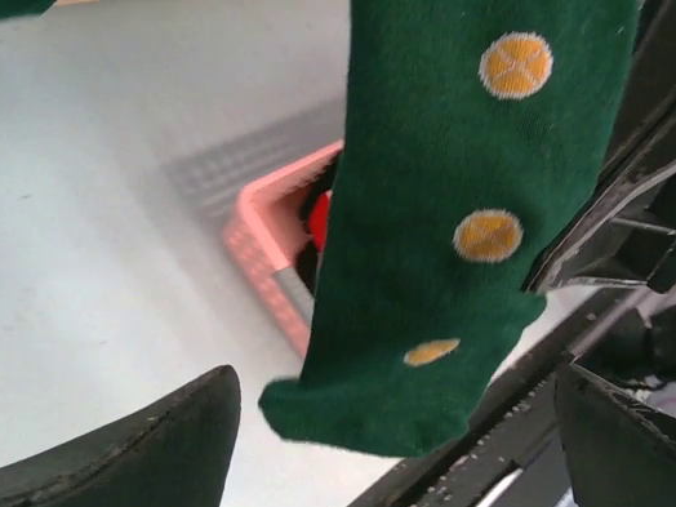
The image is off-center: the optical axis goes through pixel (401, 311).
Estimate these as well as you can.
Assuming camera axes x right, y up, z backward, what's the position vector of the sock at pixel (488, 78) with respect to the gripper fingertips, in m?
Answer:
(0.022, 0.074, 0.017)
